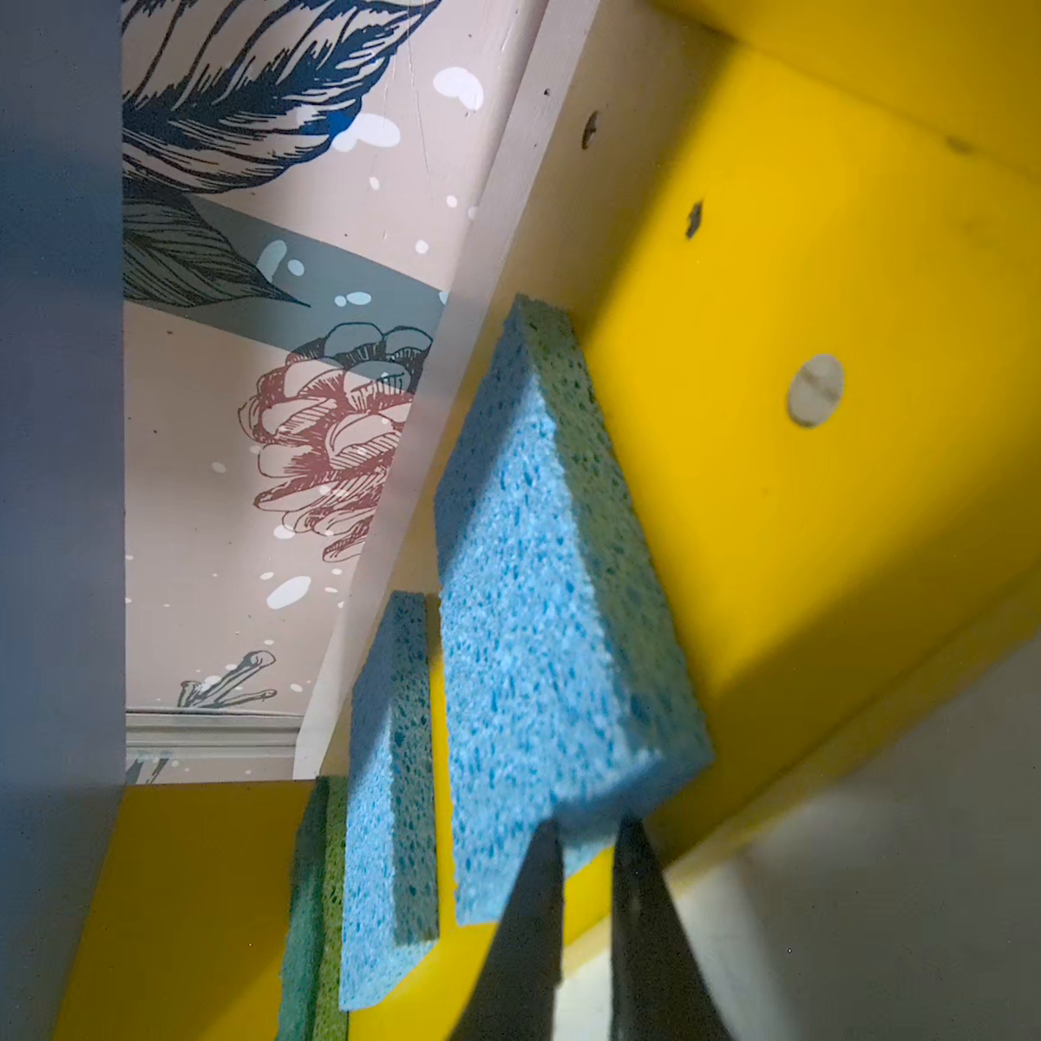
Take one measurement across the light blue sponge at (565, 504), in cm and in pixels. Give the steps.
True size ≈ 11.5 cm
Endpoints: (555, 309), (586, 862)
Apparent size = √((586 - 555)² + (862 - 309)²) = 554 px
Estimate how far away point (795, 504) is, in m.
0.081
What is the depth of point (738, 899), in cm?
9.5
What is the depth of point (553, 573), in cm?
10.7
